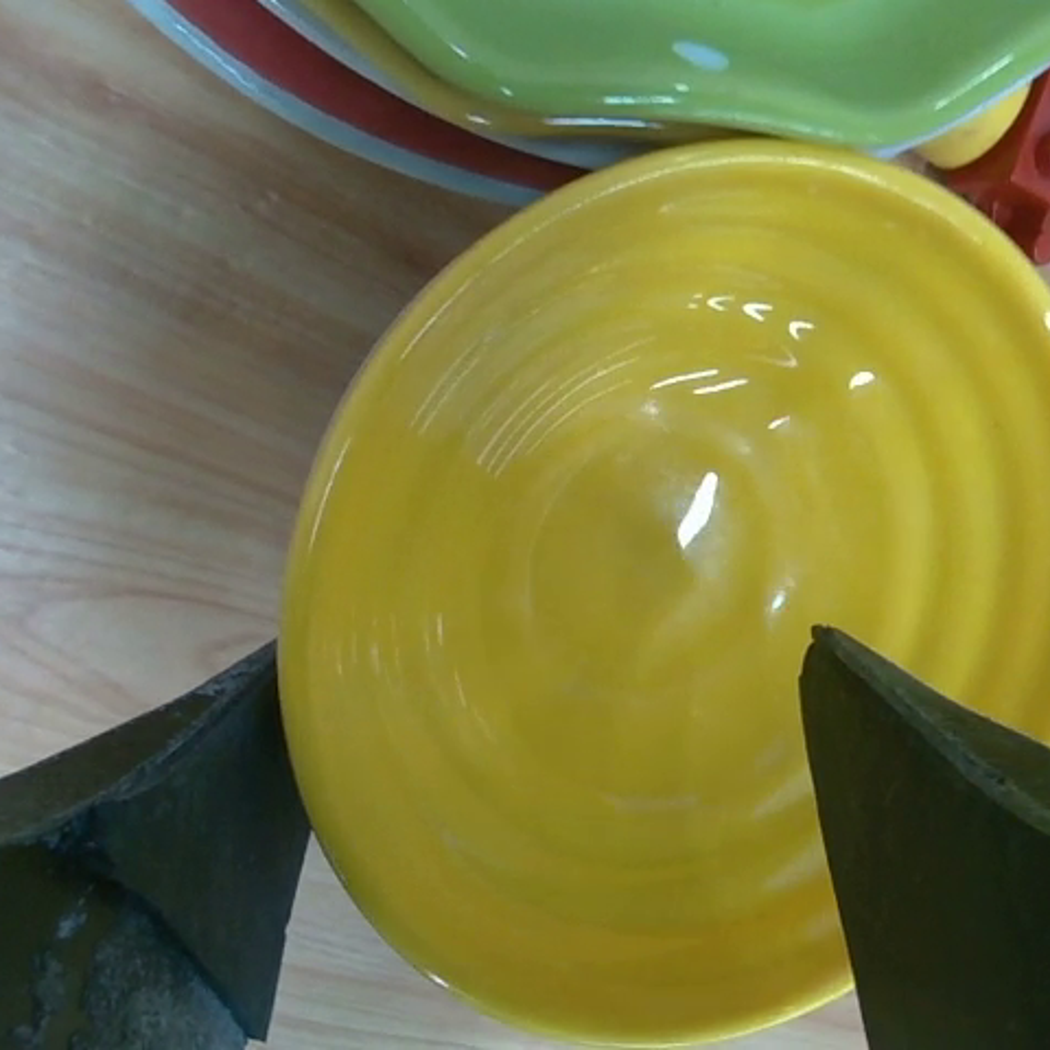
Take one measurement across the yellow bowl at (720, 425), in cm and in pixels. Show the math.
True size ≈ 12.0 cm
Edges: (378, 927), (999, 232)
Apparent size = √((999 − 378)² + (927 − 232)²) = 932 px
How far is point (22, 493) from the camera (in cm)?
15.7
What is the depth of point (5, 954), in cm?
6.1
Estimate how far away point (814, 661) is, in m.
0.143
